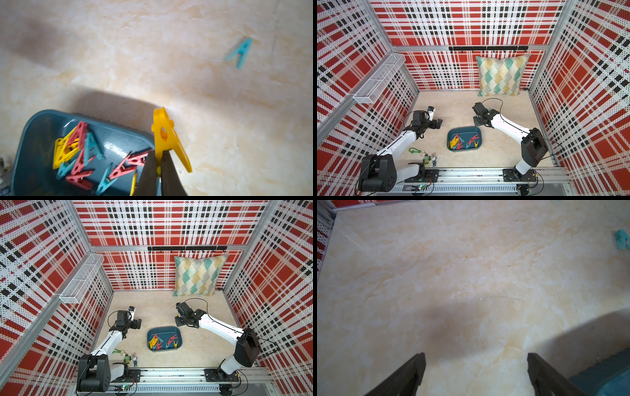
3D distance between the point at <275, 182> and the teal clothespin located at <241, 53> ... 231 mm
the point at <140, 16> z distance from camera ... 249 mm
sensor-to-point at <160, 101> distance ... 232 mm
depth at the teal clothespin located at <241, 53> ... 214 mm
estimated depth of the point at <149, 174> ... 66 mm
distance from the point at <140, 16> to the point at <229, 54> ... 208 mm
